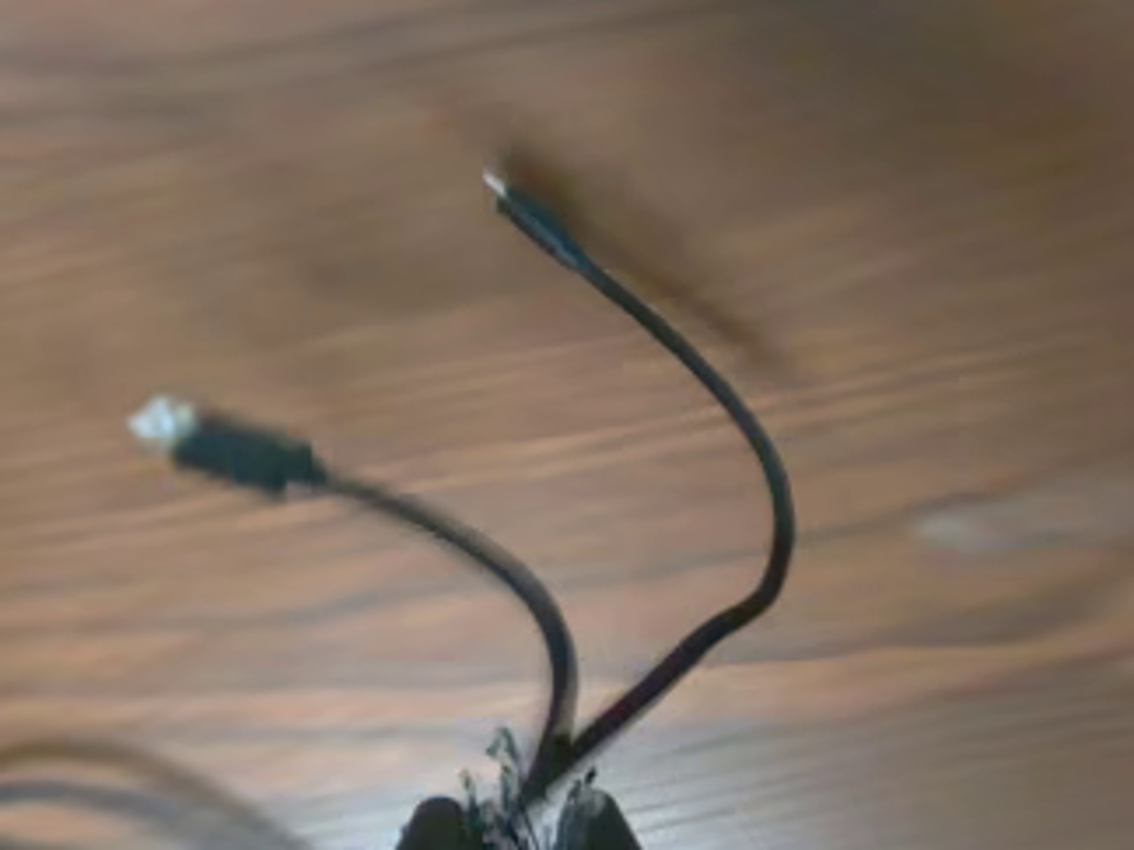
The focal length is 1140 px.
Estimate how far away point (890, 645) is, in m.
0.30
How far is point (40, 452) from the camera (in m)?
0.33
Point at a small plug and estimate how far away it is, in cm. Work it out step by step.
Location: (250, 456)
Endpoints: (131, 416), (323, 482)
Size in pixels = √((323 − 131)² + (482 − 416)²) = 203 px
Real size ≈ 5.9 cm
Depth = focal length × real size ÷ size in pixels = 1140 × 5.9 ÷ 203 = 33.1 cm
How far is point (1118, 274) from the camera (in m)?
0.29
